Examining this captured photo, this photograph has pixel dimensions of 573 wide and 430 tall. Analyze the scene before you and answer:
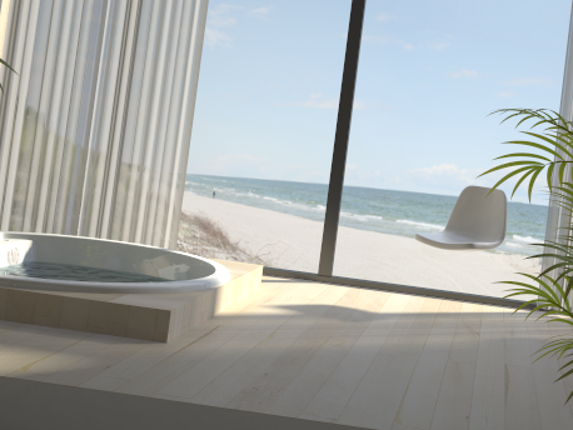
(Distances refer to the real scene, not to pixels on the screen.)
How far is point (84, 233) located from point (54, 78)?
0.92 meters

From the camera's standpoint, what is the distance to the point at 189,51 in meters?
6.45

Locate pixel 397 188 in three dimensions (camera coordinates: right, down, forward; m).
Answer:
(1.66, -0.40, 16.65)

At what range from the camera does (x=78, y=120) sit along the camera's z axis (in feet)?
21.9

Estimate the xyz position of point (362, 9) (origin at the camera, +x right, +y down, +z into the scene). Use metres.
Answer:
(0.43, -1.20, 6.38)

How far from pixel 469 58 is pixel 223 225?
174 inches

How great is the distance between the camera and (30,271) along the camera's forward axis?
5677mm

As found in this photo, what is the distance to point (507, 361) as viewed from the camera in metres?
4.72

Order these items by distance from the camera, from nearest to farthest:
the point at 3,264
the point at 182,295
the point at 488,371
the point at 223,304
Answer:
1. the point at 488,371
2. the point at 182,295
3. the point at 223,304
4. the point at 3,264

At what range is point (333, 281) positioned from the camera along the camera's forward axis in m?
6.49

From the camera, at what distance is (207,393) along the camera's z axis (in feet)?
12.2

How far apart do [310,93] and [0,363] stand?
1300 centimetres

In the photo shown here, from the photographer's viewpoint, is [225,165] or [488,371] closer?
[488,371]

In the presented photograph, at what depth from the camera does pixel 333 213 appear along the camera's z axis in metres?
6.48

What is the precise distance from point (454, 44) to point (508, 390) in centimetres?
1273

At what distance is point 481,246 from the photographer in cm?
569

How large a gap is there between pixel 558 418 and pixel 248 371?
43.4 inches

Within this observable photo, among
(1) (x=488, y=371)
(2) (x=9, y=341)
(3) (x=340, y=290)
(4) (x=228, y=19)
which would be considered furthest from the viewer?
(4) (x=228, y=19)

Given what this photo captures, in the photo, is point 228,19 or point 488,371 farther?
point 228,19

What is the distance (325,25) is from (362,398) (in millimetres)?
13119

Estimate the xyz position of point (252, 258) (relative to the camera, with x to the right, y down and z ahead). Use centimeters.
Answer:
(-49, 62, 1675)

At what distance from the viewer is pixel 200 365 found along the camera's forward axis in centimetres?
410

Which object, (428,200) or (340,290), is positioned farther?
(428,200)
